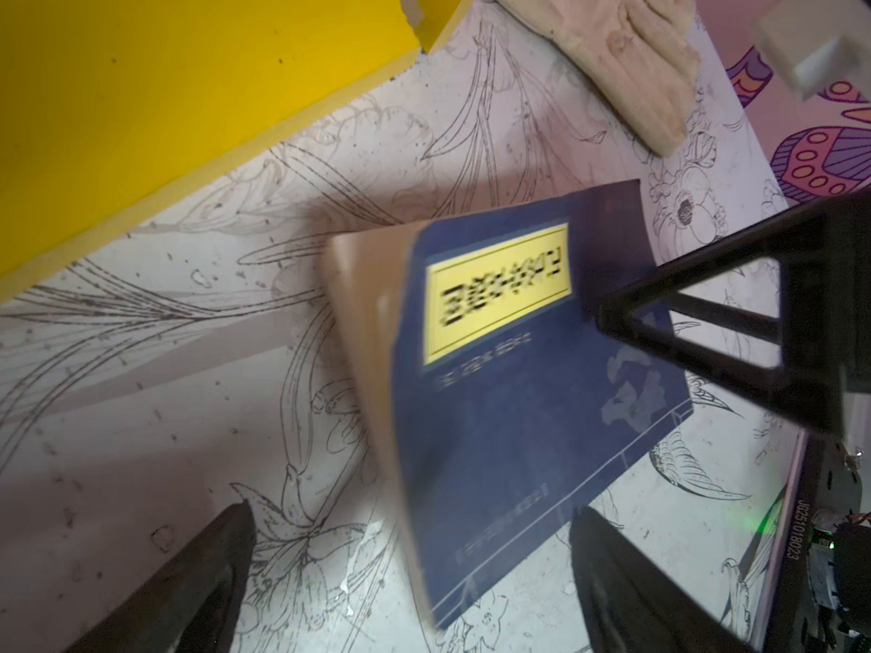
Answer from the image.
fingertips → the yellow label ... 0.084 metres
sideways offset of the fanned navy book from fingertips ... right by 0.042 metres
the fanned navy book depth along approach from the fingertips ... 0.052 metres
